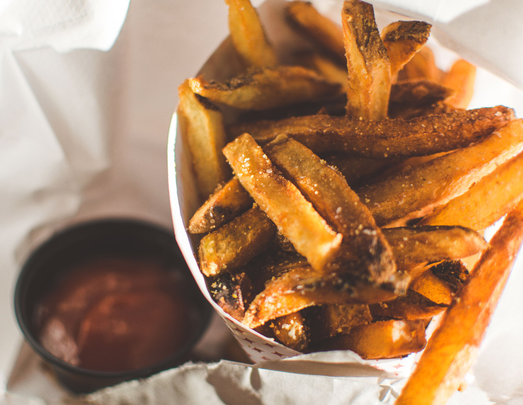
sensor-to-dipping sauce distance: 193 millimetres
